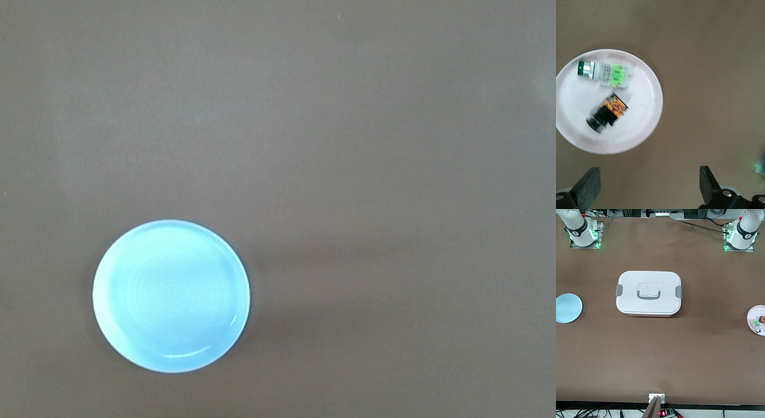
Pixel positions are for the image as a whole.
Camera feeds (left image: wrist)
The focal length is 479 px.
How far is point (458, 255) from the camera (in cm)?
58.1
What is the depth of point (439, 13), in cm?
52.6
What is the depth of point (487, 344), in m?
0.605
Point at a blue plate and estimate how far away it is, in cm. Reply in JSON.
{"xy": [171, 294], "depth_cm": 57.8}
